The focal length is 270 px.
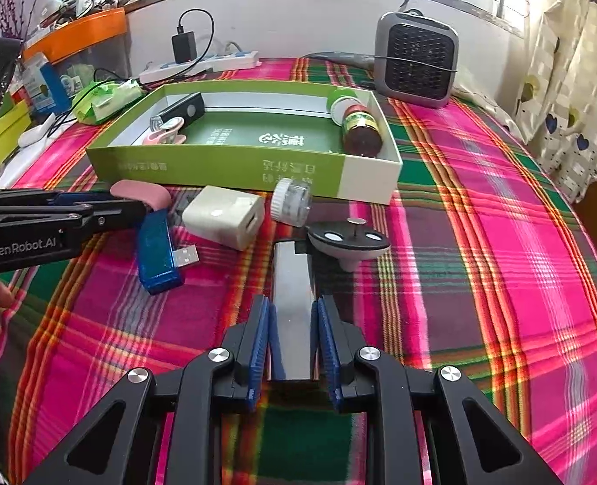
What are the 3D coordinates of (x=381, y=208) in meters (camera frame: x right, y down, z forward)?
(0.056, -0.023, 0.174)

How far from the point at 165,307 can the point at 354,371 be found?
3.95 inches

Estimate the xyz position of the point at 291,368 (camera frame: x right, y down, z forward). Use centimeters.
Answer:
(-0.3, 5.0, 9.9)

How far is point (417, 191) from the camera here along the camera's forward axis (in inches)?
7.37

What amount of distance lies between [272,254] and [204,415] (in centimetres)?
10.3

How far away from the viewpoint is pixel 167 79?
0.411 m

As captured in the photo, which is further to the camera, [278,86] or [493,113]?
[493,113]

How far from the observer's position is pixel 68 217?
89 millimetres

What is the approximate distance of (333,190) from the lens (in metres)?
0.171

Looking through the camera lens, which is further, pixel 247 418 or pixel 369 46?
pixel 369 46

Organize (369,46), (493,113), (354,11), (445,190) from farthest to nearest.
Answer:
(369,46) → (354,11) → (493,113) → (445,190)

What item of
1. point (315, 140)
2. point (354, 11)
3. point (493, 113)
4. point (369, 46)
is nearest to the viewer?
point (315, 140)

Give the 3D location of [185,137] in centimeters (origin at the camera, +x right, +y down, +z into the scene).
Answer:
(-10.2, -9.5, 21.7)

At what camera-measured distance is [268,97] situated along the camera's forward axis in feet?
0.838

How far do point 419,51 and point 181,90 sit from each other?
29.8cm

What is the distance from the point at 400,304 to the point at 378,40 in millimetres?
329

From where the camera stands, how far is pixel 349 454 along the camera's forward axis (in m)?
0.083

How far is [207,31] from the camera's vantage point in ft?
1.485

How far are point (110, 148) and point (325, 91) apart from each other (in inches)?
8.30

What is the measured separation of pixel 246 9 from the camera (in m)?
0.414

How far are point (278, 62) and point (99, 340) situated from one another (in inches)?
21.55

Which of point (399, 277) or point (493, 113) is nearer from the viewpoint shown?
point (399, 277)

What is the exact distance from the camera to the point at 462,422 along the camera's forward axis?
0.046 metres
